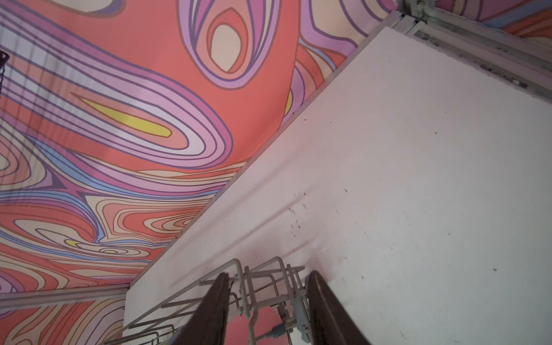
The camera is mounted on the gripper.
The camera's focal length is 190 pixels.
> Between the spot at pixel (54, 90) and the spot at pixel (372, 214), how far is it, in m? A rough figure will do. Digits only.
0.50
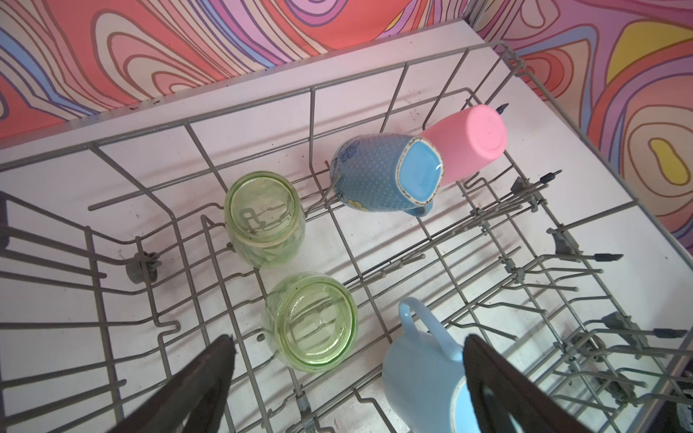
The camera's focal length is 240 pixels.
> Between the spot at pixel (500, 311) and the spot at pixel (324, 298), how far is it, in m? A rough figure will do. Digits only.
0.29
